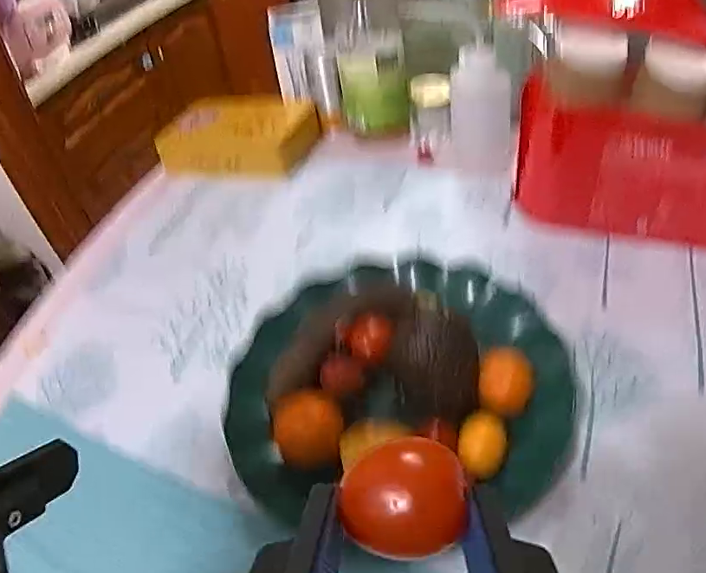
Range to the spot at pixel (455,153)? 54.9 cm
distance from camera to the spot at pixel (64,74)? 114.9 cm
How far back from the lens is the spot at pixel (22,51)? 107.4 cm
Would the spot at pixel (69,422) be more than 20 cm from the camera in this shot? Yes
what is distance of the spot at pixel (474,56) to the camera 47.3 cm
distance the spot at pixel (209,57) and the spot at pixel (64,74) 63.3 cm
